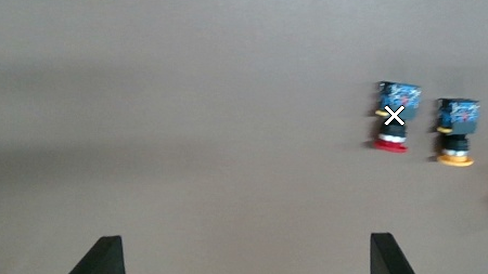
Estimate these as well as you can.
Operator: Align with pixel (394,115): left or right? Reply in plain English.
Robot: It's right for pixel (394,115).
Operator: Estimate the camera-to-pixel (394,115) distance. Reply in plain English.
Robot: Its depth is about 18.1 in.
